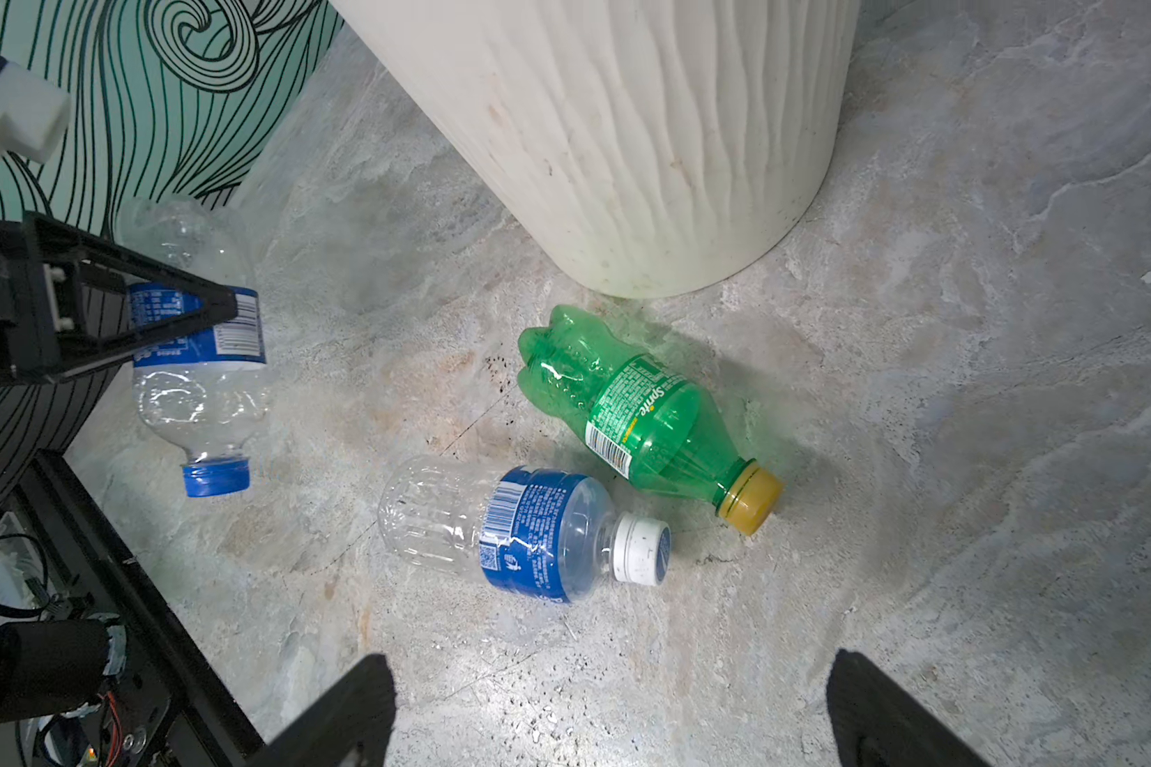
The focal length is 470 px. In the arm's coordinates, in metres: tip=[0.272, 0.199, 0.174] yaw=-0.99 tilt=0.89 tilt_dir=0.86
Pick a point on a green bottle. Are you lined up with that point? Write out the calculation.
Green bottle: pixel (647, 420)
Going straight down, the gripper lands at: (710, 637)
Gap right in the image ≈ -0.014 m
Gap up in the image ≈ 0.092 m
Image right, in the arm's axes = (cos(yaw), sin(yaw)) = (cos(-0.99), sin(-0.99)) = (0.549, -0.836)
Image up, in the arm's axes = (-sin(yaw), cos(yaw)) = (0.836, 0.549)
Move = gap right * image right + gap up * image up = -0.014 * (0.549, -0.836) + 0.092 * (0.836, 0.549) = (0.069, 0.062) m
Goal = tip + move = (0.272, 0.199) + (0.069, 0.062) = (0.341, 0.261) m
Distance to move = sqrt(0.069^2 + 0.062^2) = 0.093 m
Lined up (within 0.02 m)? 0.093 >= 0.02, so no
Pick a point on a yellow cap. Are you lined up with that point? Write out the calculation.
Yellow cap: pixel (749, 500)
Going straight down, the gripper lands at: (710, 637)
Gap right in the image ≈ 0.028 m
Gap up in the image ≈ 0.055 m
Image right, in the arm's axes = (cos(yaw), sin(yaw)) = (cos(-0.99), sin(-0.99)) = (0.549, -0.836)
Image up, in the arm's axes = (-sin(yaw), cos(yaw)) = (0.836, 0.549)
Move = gap right * image right + gap up * image up = 0.028 * (0.549, -0.836) + 0.055 * (0.836, 0.549) = (0.061, 0.007) m
Goal = tip + move = (0.272, 0.199) + (0.061, 0.007) = (0.333, 0.206) m
Distance to move = sqrt(0.061^2 + 0.007^2) = 0.061 m
Lined up (within 0.02 m)? 0.061 >= 0.02, so no
